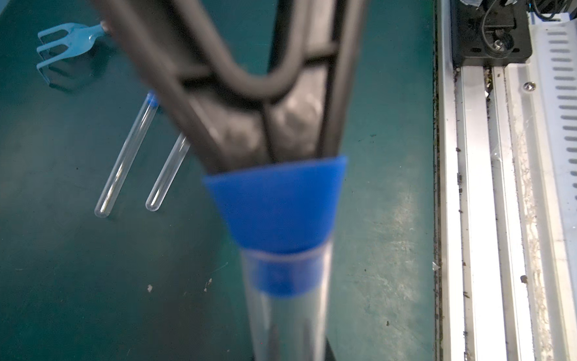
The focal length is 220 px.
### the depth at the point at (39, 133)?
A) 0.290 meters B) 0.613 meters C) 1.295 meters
A

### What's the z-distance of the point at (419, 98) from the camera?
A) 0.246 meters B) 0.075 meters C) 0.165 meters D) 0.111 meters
A

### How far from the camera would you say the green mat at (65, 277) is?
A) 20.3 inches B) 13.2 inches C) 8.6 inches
C

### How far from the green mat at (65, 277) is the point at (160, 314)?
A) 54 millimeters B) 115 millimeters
B

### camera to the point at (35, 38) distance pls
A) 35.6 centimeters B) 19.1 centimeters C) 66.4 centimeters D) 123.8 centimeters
A

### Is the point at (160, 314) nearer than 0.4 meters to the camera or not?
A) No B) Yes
B

